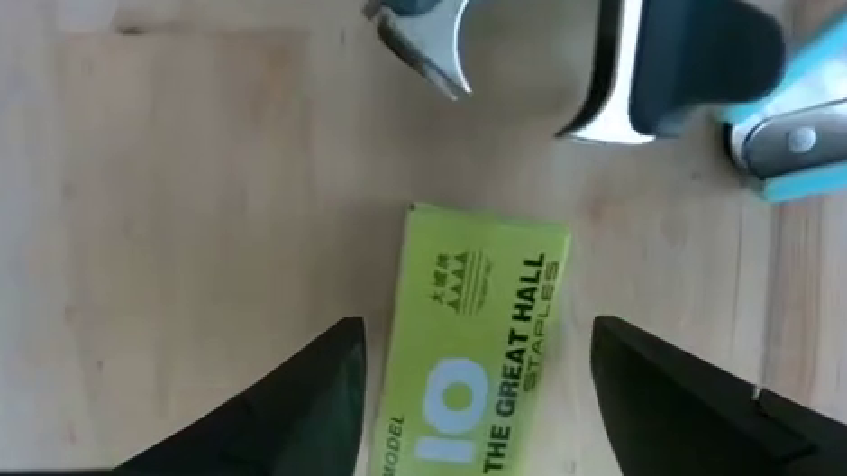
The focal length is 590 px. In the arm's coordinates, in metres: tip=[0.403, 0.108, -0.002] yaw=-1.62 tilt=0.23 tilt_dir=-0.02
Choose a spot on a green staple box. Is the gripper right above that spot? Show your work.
Green staple box: pixel (467, 381)
Where the gripper would land: (494, 351)
Offset right in the image ≈ -0.005 m
Offset up in the image ≈ -0.003 m
Image right, in the arm's axes = (cos(yaw), sin(yaw)) = (cos(-1.62), sin(-1.62)) = (-0.049, -0.999)
Image up, in the arm's axes = (-sin(yaw), cos(yaw)) = (0.999, -0.049)
Move = offset right × image right + offset up × image up = -0.005 × (-0.049, -0.999) + (-0.003) × (0.999, -0.049) = (-0.003, 0.005) m
Goal = tip + move = (0.403, 0.108) + (-0.003, 0.005) = (0.400, 0.113) m
Length of the move = √((-0.003)² + 0.005²) = 0.006 m
Lined up (within 0.02 m)? 0.006 < 0.02, so yes
